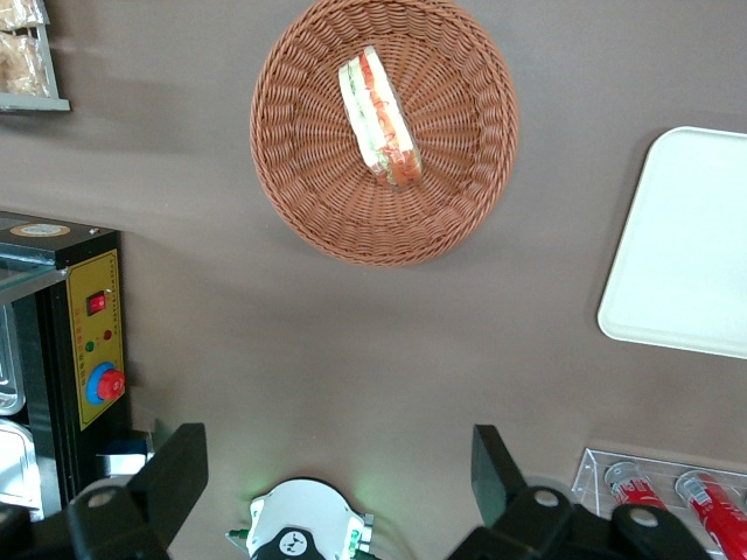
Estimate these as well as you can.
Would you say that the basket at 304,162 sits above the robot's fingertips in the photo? Yes.
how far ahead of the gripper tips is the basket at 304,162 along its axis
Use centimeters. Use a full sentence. Only counting the approach direction, the basket at 304,162 is forward of the fingertip plane by 41.8 cm.
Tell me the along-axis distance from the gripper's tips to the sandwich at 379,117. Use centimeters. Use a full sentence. The forward distance from the fingertips along the approach axis to the sandwich at 379,117 is 30.8 cm.
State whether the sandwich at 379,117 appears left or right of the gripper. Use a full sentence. Relative to my fingers, the sandwich at 379,117 is on my right.
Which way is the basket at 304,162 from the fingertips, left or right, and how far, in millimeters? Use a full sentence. To line the gripper up with the basket at 304,162, it needs to move 74 mm left.
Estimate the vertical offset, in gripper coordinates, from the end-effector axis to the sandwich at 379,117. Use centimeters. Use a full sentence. The gripper's vertical error to the sandwich at 379,117, expressed in its own frame, is 16.8 cm up.
